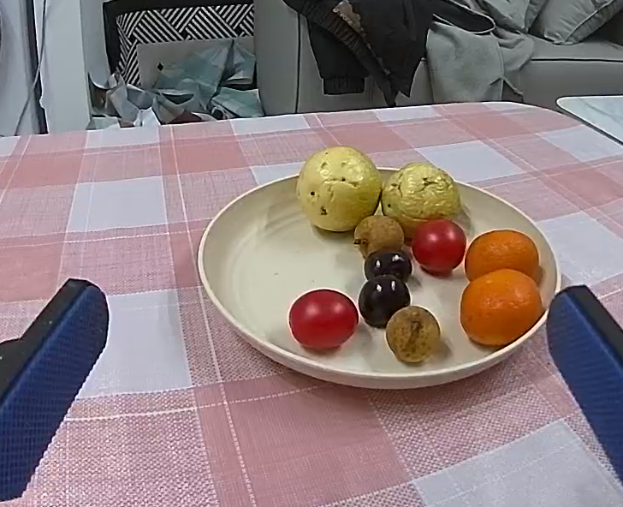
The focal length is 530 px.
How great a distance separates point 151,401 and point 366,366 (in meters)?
0.100

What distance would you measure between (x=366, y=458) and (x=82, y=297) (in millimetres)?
142

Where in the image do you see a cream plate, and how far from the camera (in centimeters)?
(255,264), 31.0 centimeters

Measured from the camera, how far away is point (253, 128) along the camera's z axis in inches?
19.85

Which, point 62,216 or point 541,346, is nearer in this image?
point 541,346

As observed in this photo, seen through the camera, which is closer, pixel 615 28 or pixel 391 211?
pixel 391 211

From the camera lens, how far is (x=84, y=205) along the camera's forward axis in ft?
1.204

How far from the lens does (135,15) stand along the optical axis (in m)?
1.624

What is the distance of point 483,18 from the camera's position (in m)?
1.214

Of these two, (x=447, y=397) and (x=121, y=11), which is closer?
(x=447, y=397)

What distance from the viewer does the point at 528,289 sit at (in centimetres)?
23.8

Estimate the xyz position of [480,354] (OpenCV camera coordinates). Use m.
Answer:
(0.082, 0.052, 0.248)

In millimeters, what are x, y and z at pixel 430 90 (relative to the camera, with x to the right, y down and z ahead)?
(293, -392, 1218)

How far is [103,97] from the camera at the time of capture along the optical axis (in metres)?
1.327

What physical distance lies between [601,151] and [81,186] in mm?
488

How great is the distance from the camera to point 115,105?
4.393 ft

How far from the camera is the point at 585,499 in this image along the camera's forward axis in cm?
17.5

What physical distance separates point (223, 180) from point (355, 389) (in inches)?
9.06
